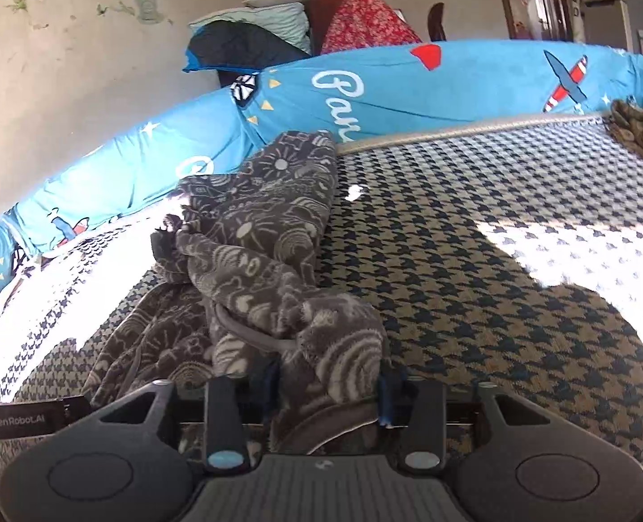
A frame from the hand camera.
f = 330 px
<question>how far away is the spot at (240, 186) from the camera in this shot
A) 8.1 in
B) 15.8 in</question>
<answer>B)</answer>
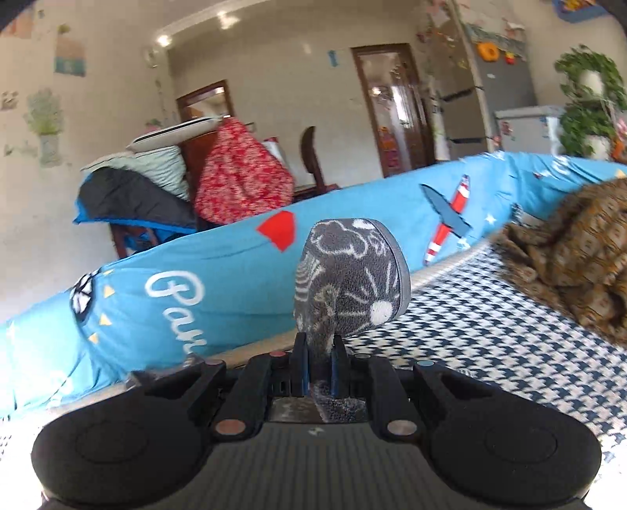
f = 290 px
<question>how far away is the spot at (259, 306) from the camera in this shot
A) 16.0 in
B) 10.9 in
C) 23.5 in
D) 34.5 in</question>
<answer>A)</answer>
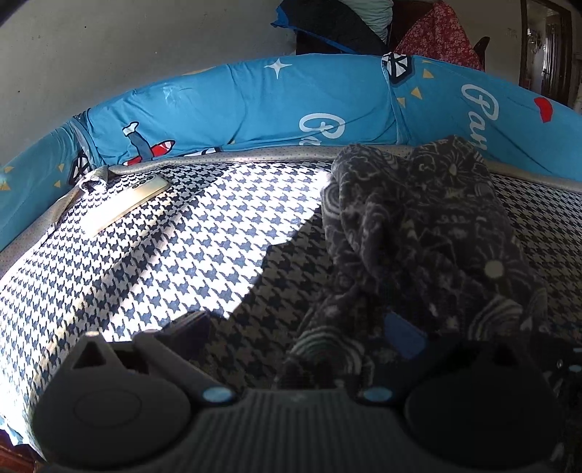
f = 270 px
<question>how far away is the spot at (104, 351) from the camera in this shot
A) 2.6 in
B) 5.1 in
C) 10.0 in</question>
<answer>A)</answer>
